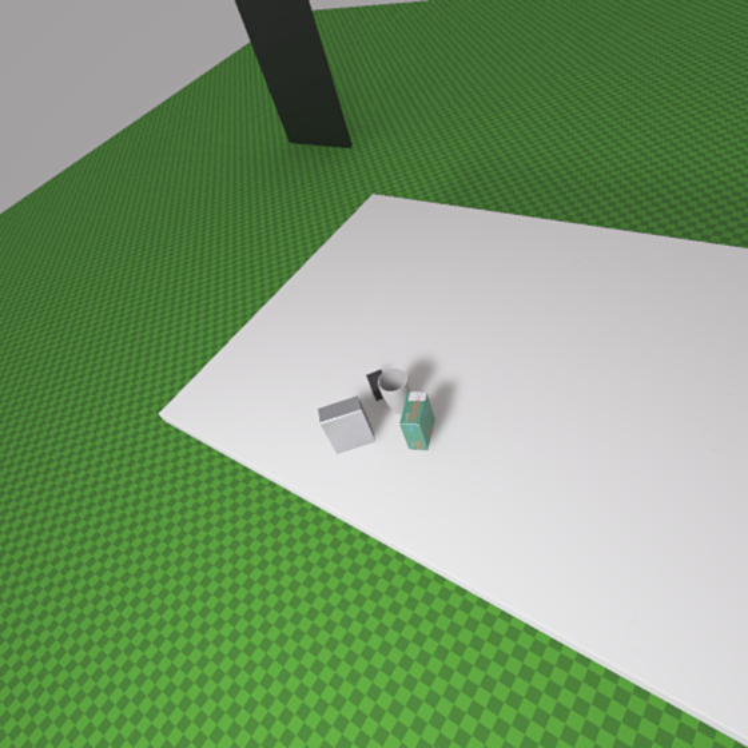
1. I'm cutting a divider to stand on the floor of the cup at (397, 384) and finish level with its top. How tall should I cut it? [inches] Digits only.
3
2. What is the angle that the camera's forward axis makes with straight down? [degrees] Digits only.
44
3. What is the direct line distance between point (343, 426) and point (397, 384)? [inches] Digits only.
6
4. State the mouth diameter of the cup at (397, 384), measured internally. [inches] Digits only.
2
